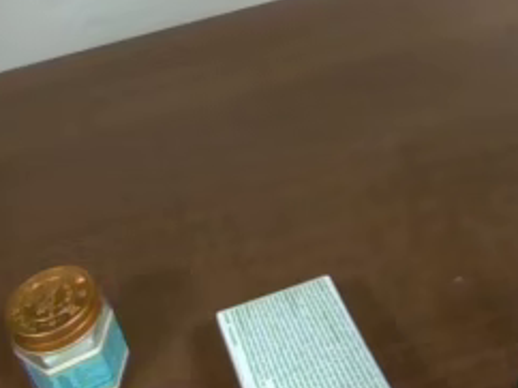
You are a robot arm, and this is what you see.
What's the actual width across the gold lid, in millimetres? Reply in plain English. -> roughly 39 mm
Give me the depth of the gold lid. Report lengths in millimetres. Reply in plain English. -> The depth is 284 mm.
